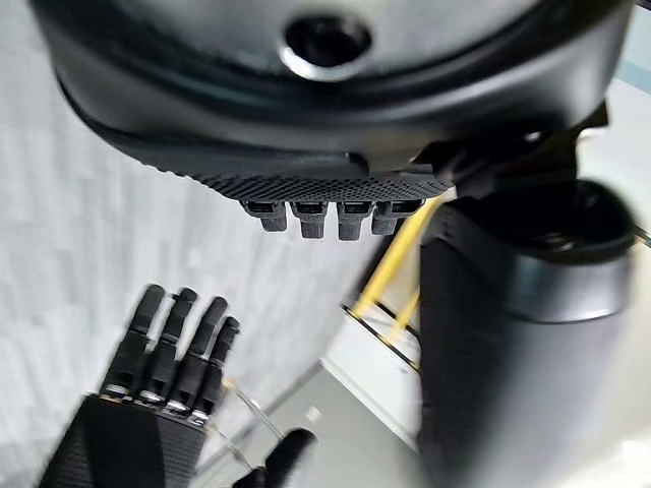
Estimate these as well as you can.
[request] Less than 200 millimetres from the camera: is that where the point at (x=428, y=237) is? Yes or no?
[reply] yes
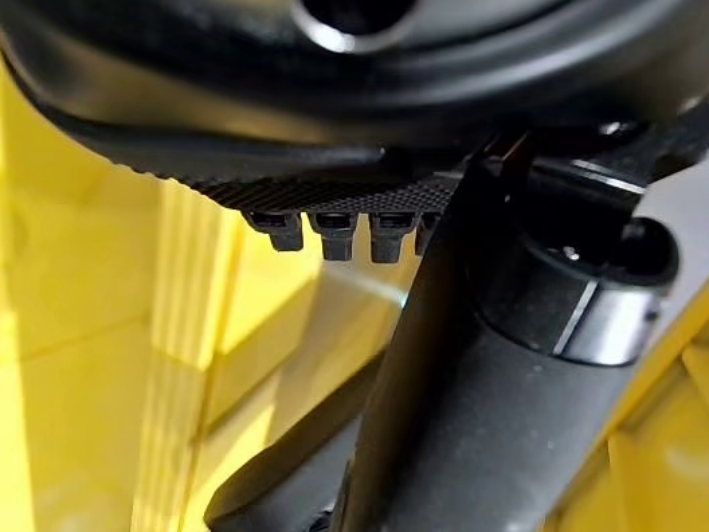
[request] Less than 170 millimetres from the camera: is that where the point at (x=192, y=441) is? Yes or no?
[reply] no
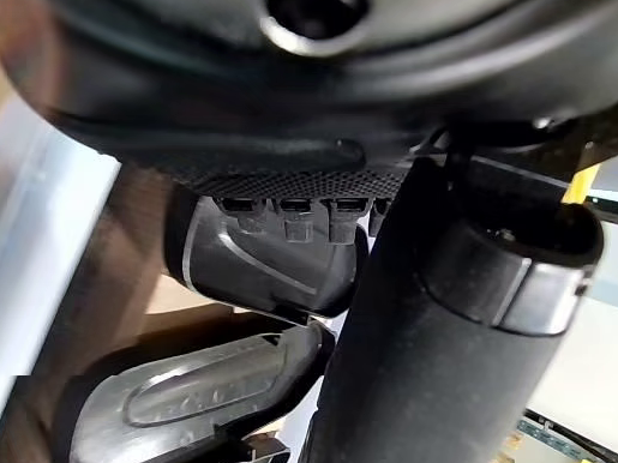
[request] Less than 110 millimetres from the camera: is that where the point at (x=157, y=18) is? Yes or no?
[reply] yes
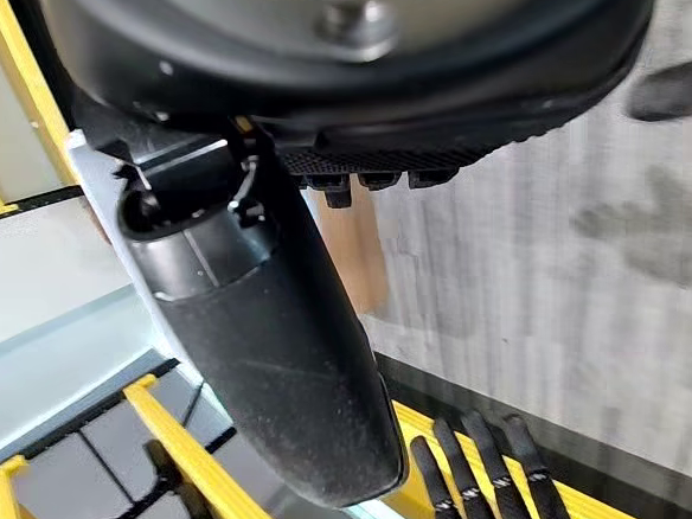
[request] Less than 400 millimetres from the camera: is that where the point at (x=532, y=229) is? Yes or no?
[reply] no
